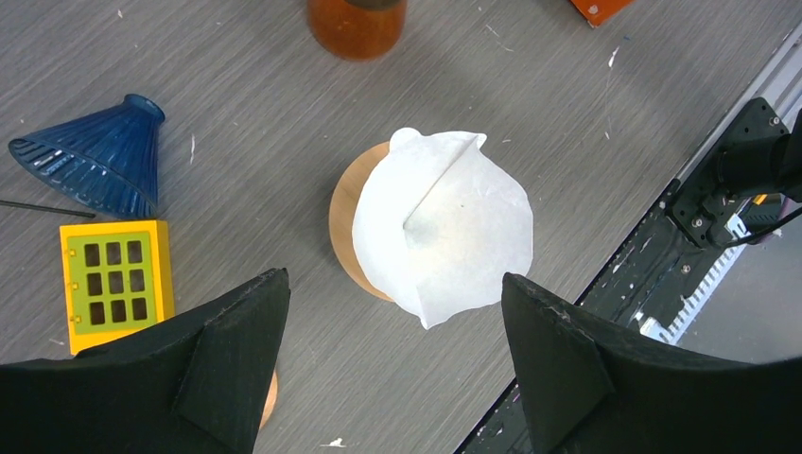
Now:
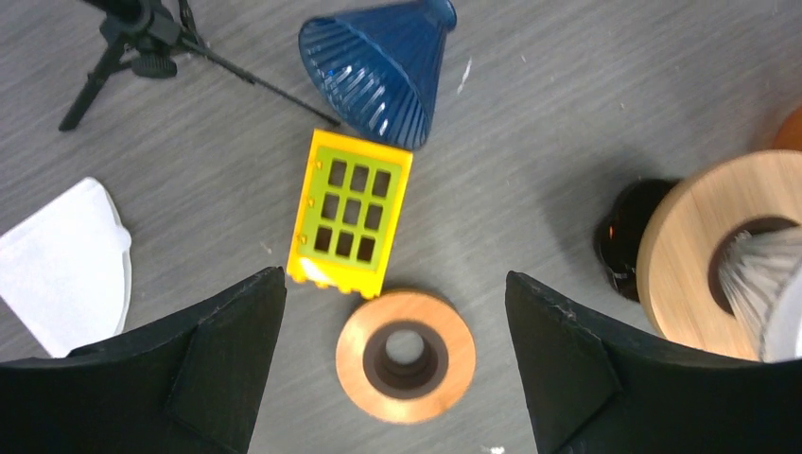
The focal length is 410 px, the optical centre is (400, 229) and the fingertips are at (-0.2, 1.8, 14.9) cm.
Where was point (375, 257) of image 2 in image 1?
[151, 312]
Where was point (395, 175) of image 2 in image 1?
[145, 240]
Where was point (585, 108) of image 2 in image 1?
[298, 146]
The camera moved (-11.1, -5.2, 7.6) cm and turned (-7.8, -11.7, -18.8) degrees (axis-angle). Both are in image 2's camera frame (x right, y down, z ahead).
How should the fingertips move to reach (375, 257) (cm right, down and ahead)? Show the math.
In image 1: (151, 312)
Lens distortion: small
Without the rotation = (151, 312) rotated by (7.8, 11.7, 18.8) degrees = (251, 188)
Disparity in x = 251 - 375 = -124 px
Pixels from centre = 251 - 400 = -149 px
Depth = (focal length * move right - pixels from centre * move ahead) / disparity = (410 * (-11.1) - (-149) * 7.6) / (-124) = (-4551 - (-1132.4)) / (-124) = -3418.6 / (-124) = 27.6 cm
Right of the camera = (x - centre x) * depth / focal length = (375 - 400) * 27.6 / 410 = -1.7 cm
Down from the camera = (y - centre y) * depth / focal length = (257 - 229) * 27.6 / 410 = 1.9 cm
From the fingertips = (right, down, depth) - fingertips = (-1.7, 1.9, 27.6) - (-0.2, 1.8, 14.9) = (-1.5, 0.1, 12.7) cm
Between the fingers? no
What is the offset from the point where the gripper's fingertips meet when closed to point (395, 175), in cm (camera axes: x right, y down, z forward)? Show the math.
In image 1: (145, 240)
Lens distortion: small
Without the rotation = (145, 240) rotated by (7.8, 11.7, 18.8) degrees = (262, 123)
Disparity in x = 262 - 395 = -133 px
Pixels from centre = 262 - 400 = -138 px
Depth = (focal length * move right - pixels from centre * move ahead) / disparity = (410 * (-11.1) - (-138) * 7.6) / (-133) = (-4551 - (-1048.8)) / (-133) = -3502.2 / (-133) = 26.3 cm
Right of the camera = (x - centre x) * depth / focal length = (395 - 400) * 26.3 / 410 = -0.3 cm
Down from the camera = (y - centre y) * depth / focal length = (175 - 229) * 26.3 / 410 = -3.5 cm
From the fingertips = (right, down, depth) - fingertips = (-0.3, -3.5, 26.3) - (-0.2, 1.8, 14.9) = (-0.1, -5.3, 11.4) cm
Between the fingers? no
